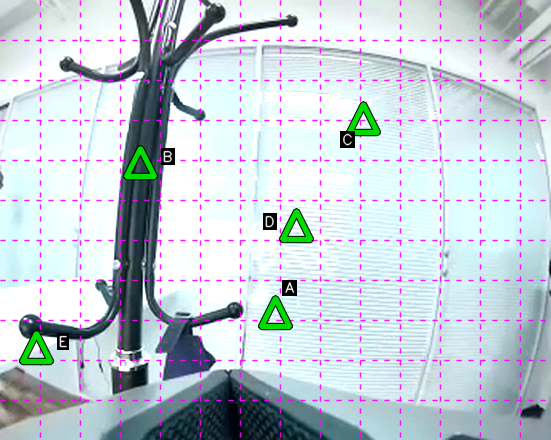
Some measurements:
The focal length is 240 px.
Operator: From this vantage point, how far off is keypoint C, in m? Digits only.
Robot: 1.29
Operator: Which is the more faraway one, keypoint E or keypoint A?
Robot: keypoint A
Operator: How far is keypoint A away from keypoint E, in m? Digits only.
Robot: 1.01
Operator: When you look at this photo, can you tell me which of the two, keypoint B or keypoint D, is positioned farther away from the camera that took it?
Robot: keypoint D
